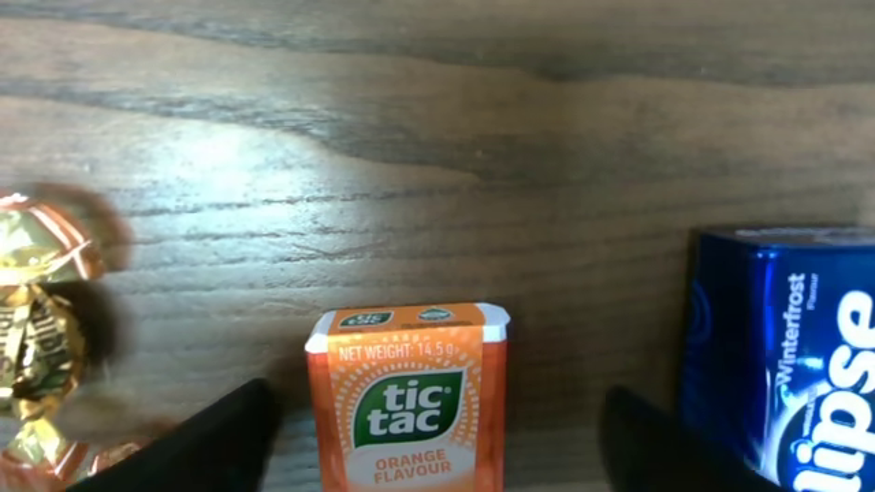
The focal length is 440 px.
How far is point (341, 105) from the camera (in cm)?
9.2
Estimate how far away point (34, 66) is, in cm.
8.5
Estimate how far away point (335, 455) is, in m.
0.09
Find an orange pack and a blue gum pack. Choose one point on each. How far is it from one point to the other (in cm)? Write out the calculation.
Orange pack: at (405, 362), depth ~ 8.3 cm
Blue gum pack: at (775, 402), depth ~ 8.2 cm
Offset in the image plane ~ 7.0 cm
Depth offset = 8.3 - 8.2 = 0.1 cm
Total distance = sqrt(offset in the image plane**2 + depth offset**2) = sqrt(7.0**2 + 0.1**2) = 7.0 cm
